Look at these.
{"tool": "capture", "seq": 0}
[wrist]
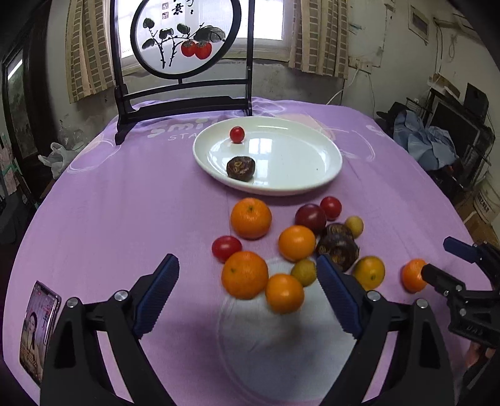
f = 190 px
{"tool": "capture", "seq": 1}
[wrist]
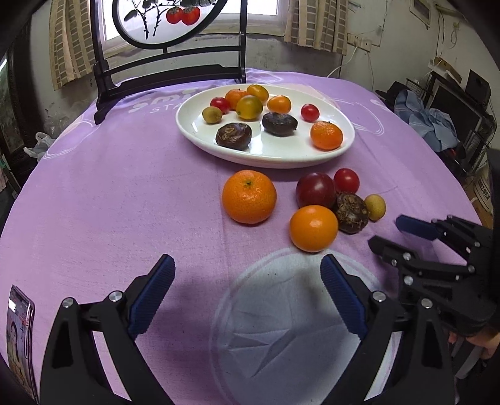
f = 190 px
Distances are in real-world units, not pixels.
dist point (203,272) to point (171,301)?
0.034 m.
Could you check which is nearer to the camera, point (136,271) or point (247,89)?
Point (136,271).
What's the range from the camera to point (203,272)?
0.138 m.
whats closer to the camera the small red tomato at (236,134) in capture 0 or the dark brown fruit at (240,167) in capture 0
The dark brown fruit.
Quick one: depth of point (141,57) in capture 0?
0.335 m.
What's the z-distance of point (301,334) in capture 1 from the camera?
0.110 m.
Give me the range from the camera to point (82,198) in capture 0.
0.248 m.
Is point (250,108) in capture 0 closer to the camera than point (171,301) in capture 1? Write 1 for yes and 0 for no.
0
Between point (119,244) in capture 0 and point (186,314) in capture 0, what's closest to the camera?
Point (186,314) in capture 0.
